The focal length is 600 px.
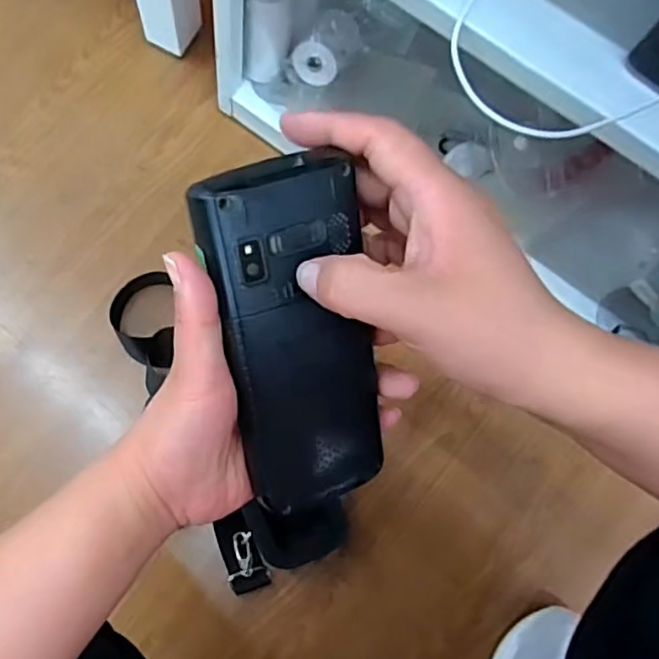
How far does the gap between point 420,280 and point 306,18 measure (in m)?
0.525

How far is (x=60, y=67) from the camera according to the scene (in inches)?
27.69

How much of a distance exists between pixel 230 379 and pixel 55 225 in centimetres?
51.0

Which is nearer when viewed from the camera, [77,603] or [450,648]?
[77,603]

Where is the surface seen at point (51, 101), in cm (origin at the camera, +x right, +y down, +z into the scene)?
(-33.4, -27.1, 69.2)

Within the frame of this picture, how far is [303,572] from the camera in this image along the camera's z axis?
0.615 m

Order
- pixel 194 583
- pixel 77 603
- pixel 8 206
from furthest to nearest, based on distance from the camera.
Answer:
pixel 8 206
pixel 194 583
pixel 77 603

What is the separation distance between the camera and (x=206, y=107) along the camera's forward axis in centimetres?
71.2

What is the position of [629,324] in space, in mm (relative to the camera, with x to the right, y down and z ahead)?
(284, 0, 671)

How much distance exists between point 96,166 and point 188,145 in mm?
111

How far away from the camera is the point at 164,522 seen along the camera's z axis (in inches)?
10.36

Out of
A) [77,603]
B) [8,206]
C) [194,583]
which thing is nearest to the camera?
[77,603]

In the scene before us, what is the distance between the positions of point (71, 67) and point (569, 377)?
69.4 cm

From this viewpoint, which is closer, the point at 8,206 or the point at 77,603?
the point at 77,603

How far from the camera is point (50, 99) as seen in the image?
0.692m

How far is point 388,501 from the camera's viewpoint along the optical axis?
0.644m

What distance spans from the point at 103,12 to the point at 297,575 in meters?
0.694

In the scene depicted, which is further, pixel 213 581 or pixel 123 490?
pixel 213 581

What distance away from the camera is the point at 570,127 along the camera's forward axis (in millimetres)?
443

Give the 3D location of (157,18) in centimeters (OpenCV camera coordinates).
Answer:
(-19.4, -33.8, 66.5)

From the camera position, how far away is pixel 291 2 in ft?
1.986

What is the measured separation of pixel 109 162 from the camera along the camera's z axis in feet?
2.263

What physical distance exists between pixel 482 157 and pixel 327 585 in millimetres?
459
